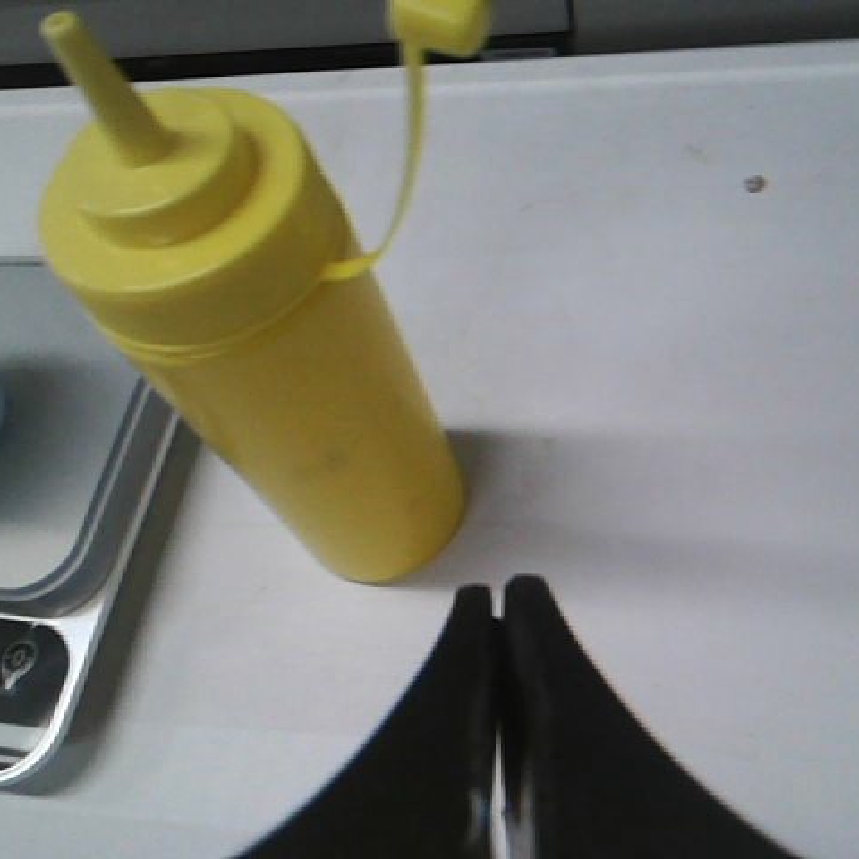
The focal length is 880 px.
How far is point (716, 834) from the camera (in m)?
0.063
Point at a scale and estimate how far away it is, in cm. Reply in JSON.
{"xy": [34, 532], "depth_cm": 29.9}
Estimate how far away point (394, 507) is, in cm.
26.7
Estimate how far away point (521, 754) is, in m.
0.084
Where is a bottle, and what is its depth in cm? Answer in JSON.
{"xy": [194, 224], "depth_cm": 17.3}
